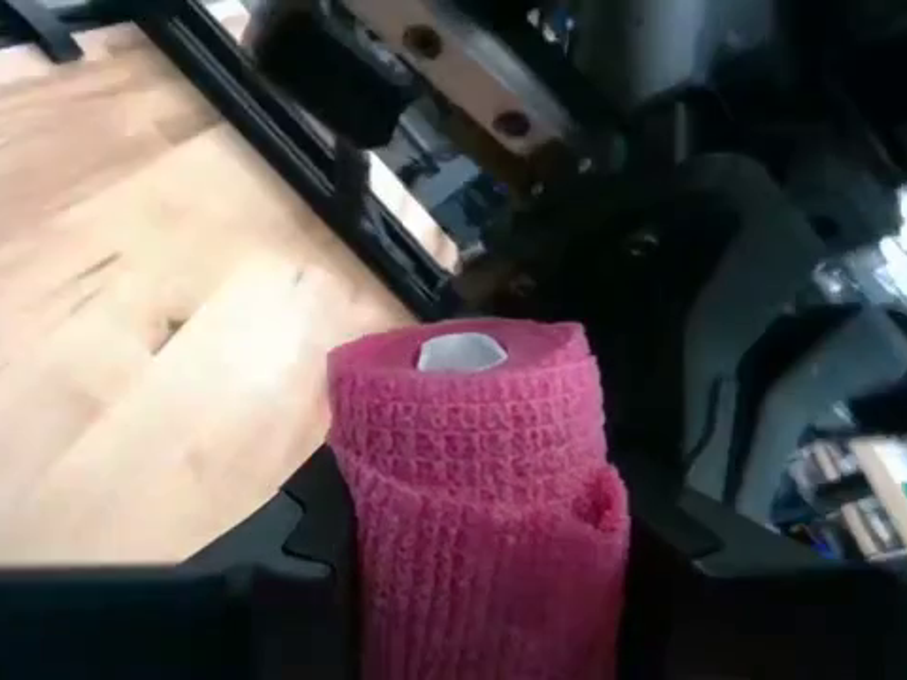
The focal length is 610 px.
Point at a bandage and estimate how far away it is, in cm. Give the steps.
Location: (479, 480)
Edges: (352, 499), (626, 499)
Span in the image = 626 − 352 = 274 px
Actual span ≈ 3.2 cm
Depth = focal length × actual span / span in the image = 610 × 3.2 / 274 = 7.1 cm
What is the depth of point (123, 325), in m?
0.324
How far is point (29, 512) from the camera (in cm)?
24.5
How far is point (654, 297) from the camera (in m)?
0.106
